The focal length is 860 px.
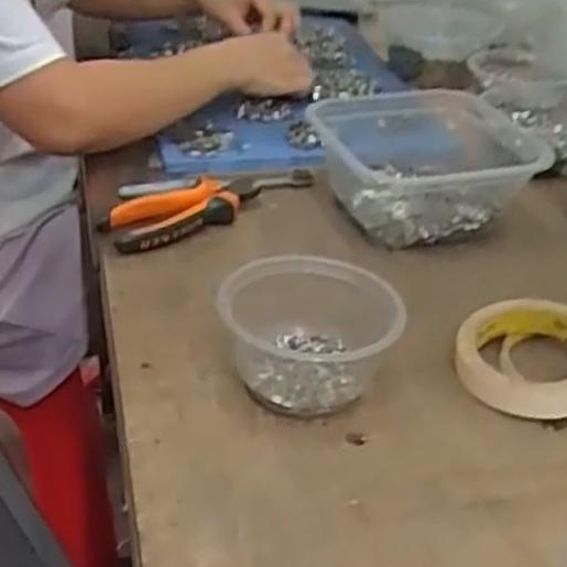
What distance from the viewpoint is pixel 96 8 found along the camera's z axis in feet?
3.624

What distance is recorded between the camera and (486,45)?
994 millimetres

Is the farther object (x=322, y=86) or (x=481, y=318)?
(x=322, y=86)

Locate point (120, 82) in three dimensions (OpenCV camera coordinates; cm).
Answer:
(-15.9, -19.7, 83.2)

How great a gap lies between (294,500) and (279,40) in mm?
598

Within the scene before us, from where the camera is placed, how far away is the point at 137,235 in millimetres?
684

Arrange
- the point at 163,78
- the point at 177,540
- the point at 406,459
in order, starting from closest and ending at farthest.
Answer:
the point at 177,540 → the point at 406,459 → the point at 163,78

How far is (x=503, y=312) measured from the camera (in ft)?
1.999

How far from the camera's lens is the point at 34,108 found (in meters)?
0.736

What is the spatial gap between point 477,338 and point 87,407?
3.642 feet

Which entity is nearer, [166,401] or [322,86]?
[166,401]

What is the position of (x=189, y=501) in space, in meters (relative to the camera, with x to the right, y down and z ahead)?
(-0.052, 0.121, 0.479)

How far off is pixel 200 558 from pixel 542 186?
55.2 cm

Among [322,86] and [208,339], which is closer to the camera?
[208,339]

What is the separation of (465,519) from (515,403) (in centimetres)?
9.6

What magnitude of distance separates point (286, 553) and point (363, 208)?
354 mm

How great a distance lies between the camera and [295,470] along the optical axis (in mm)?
506

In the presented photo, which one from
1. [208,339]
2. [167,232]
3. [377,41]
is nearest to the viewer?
[208,339]

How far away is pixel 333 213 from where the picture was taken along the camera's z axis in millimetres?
783

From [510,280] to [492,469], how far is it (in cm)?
24.2

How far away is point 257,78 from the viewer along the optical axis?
2.939 ft

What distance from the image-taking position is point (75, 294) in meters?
0.945

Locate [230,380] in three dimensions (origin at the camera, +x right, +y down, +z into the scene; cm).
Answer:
(-3.5, 6.3, 56.2)
